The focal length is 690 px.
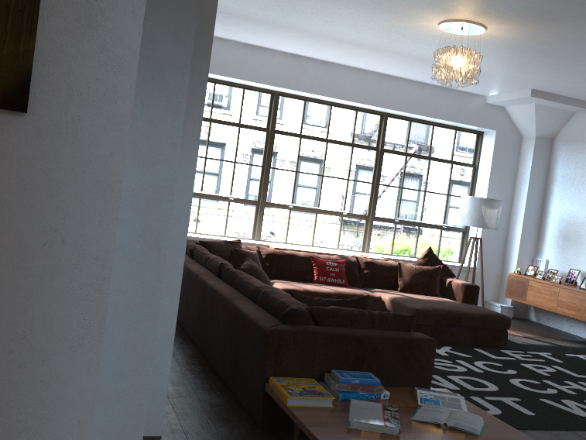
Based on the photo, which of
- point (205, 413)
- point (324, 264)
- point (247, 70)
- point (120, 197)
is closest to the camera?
point (120, 197)

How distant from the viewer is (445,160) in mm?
9655

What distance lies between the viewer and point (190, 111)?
10.9 feet

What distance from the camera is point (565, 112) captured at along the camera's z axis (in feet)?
29.7

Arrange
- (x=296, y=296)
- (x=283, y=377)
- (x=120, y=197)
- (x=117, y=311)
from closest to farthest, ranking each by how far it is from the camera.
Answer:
1. (x=120, y=197)
2. (x=117, y=311)
3. (x=283, y=377)
4. (x=296, y=296)

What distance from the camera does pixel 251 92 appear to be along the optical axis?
875 centimetres

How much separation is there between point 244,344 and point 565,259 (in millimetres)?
6344

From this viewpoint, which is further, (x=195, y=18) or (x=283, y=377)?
(x=283, y=377)

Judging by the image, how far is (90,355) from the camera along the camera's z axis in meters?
1.38

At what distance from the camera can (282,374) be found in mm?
3618

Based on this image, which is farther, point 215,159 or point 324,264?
point 215,159

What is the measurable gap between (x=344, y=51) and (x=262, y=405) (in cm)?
526

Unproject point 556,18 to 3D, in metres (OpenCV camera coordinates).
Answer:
(2.16, -1.65, 5.55)

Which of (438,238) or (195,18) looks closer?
(195,18)

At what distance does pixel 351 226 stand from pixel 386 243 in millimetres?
598

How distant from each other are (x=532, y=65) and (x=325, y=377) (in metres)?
4.99

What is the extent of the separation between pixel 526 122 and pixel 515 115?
0.20 meters

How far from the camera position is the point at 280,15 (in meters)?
6.74

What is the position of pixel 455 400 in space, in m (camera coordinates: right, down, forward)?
(0.87, 0.96, 3.62)

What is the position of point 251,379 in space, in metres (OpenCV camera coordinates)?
(-0.22, 0.87, 3.76)

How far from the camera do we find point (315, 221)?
9.14m

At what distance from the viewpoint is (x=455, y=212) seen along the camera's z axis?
9.78m

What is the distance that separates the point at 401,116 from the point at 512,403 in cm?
531
